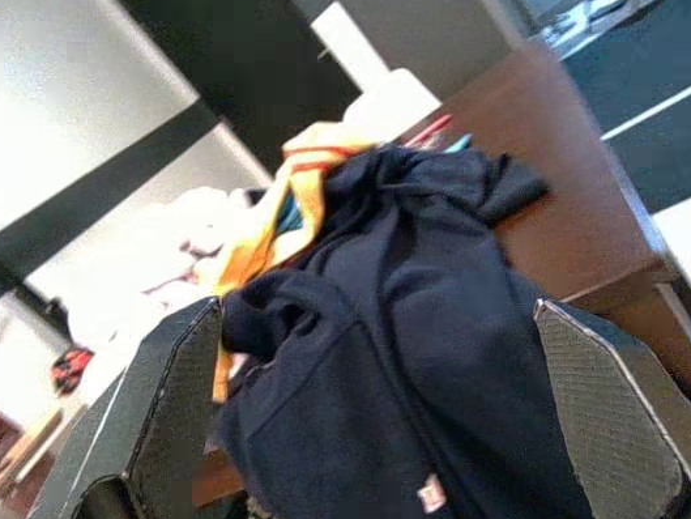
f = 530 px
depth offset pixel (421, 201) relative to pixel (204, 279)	-12 cm
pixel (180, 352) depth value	9 cm
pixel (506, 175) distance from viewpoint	48 cm
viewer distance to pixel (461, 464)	34 cm
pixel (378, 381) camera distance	35 cm
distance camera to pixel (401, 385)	35 cm
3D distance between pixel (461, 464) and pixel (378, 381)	7 cm
